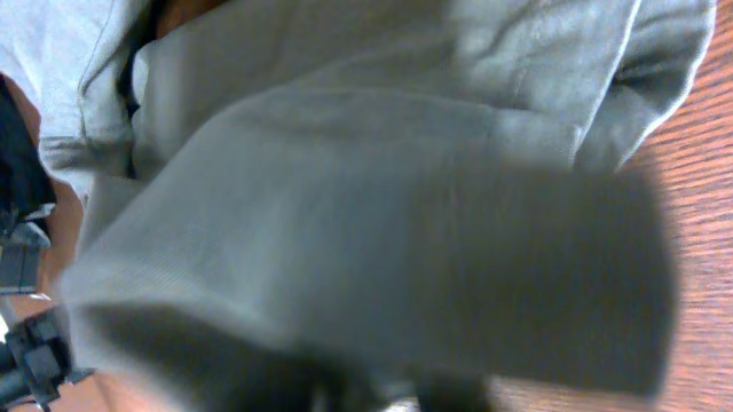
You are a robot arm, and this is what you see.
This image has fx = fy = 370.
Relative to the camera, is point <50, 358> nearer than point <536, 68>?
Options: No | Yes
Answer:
No
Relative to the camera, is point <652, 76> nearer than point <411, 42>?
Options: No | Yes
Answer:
Yes
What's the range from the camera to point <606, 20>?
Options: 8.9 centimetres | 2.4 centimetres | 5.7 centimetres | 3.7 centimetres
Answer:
8.9 centimetres
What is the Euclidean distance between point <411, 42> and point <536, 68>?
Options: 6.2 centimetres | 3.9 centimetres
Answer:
3.9 centimetres
